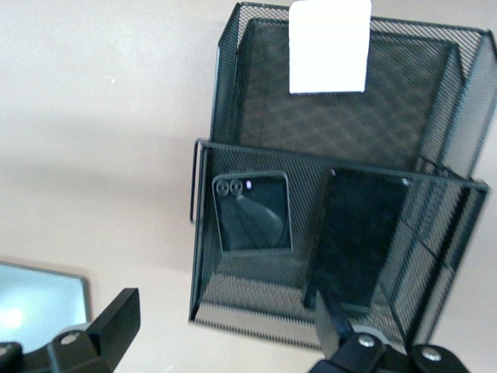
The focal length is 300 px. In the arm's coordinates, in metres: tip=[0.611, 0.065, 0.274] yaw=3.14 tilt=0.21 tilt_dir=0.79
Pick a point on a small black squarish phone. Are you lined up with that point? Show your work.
Small black squarish phone: at (252, 206)
Going straight down, the gripper lands at: (259, 209)
Gap right in the image ≈ -0.007 m
Gap up in the image ≈ 0.003 m
Image right, in the arm's axes = (cos(yaw), sin(yaw)) = (cos(3.14), sin(3.14)) = (-1.000, 0.002)
Image up, in the arm's axes = (-sin(yaw), cos(yaw)) = (-0.002, -1.000)
Move = gap right × image right + gap up × image up = -0.007 × (-1.000, 0.002) + 0.003 × (-0.002, -1.000) = (0.007, -0.003) m
New position = tip + move = (0.611, 0.065) + (0.007, -0.003) = (0.618, 0.062) m
Length of the move = √(0.007² + (-0.003)²) = 0.008 m
Lined up (within 0.02 m)? 0.008 < 0.02, so yes
